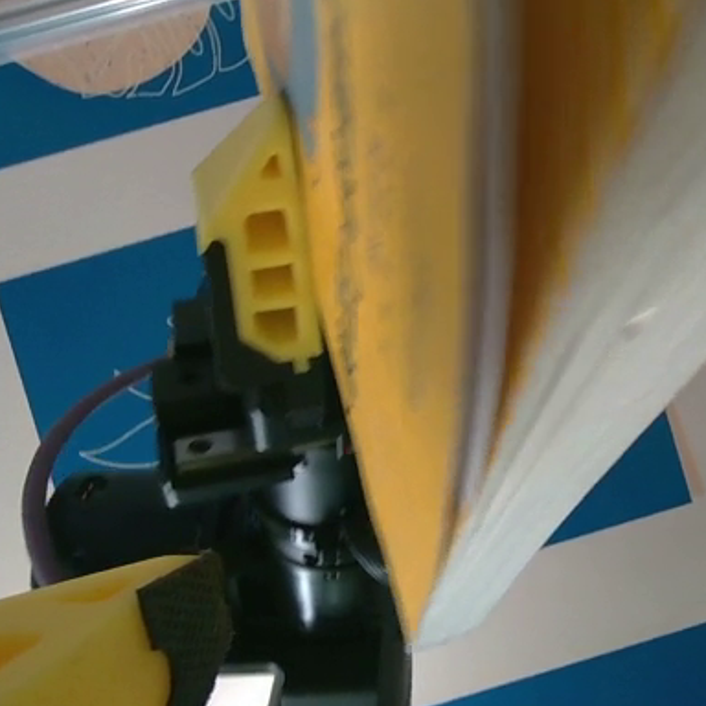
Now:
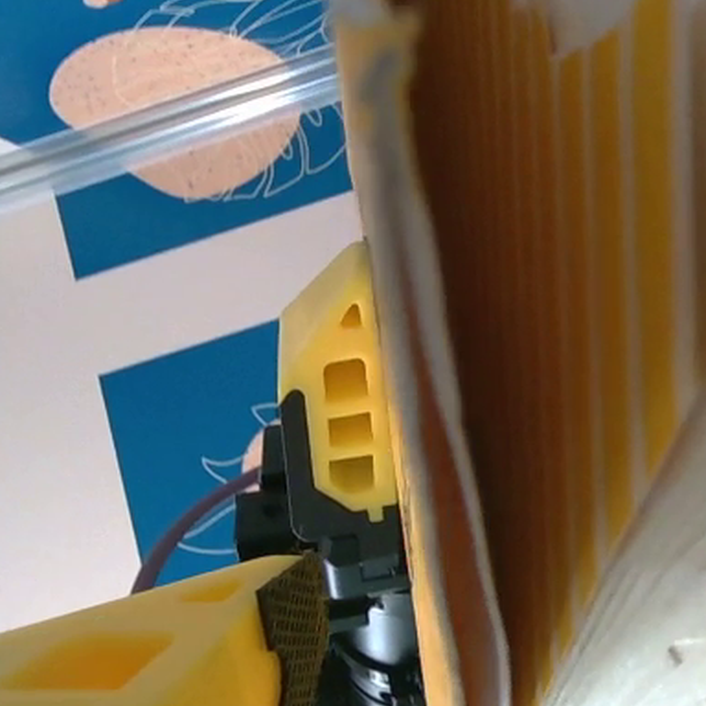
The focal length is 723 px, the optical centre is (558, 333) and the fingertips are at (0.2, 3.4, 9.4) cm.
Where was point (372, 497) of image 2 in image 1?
[297, 348]
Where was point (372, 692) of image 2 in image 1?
[293, 555]
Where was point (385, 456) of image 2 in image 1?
[309, 306]
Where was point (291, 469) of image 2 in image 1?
[215, 320]
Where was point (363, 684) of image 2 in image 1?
[283, 548]
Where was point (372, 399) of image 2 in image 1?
[294, 250]
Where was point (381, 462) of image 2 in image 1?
[305, 313]
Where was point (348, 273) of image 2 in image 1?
[267, 124]
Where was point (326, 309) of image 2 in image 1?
[245, 161]
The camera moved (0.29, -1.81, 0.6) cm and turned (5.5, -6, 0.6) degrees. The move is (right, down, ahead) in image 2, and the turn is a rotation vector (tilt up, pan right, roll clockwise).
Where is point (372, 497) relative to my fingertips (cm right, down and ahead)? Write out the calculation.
Same point in image 1: (297, 348)
Lens distortion: small
With the camera's turn undone = (297, 348) rotated by (-5.5, 6, -0.6) degrees = (379, 419)
Parallax in y = 419 - 497 = -78 px
Pixels from centre = 419 - 333 = 86 px
Depth = (focal length * move down - pixels from centre * move ahead) / parallax = (723 * (-1.81) - 86 * 0.6) / (-78) = (-1308.63 - 51.6) / (-78) = -1360.23 / (-78) = 17.4 cm
Right of the camera = (x - centre x) * depth / focal length = (372 - 558) * 17.4 / 723 = -4.5 cm
Down from the camera = (y - centre y) * depth / focal length = (497 - 333) * 17.4 / 723 = 3.9 cm
Offset = (right, down, depth) - fingertips = (-4.5, 3.9, 17.4) - (0.2, 3.4, 9.4) = (-4.7, 0.5, 8.0) cm
Between the fingers? no
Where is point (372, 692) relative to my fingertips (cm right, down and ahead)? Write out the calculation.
Same point in image 1: (293, 555)
Lens distortion: small
With the camera's turn undone = (293, 555) rotated by (-5.5, 6, -0.6) degrees = (371, 627)
Parallax in y = 627 - 692 = -65 px
Pixels from centre = 627 - 333 = 294 px
Depth = (focal length * move down - pixels from centre * move ahead) / parallax = (723 * (-1.81) - 294 * 0.6) / (-65) = (-1308.63 - 176.4) / (-65) = -1485.03 / (-65) = 22.8 cm
Right of the camera ~ -6.0 cm
Down from the camera ~ 11.4 cm
Offset = (right, down, depth) - fingertips = (-6.0, 11.4, 22.8) - (0.2, 3.4, 9.4) = (-6.2, 8.0, 13.4) cm
Between the fingers? no
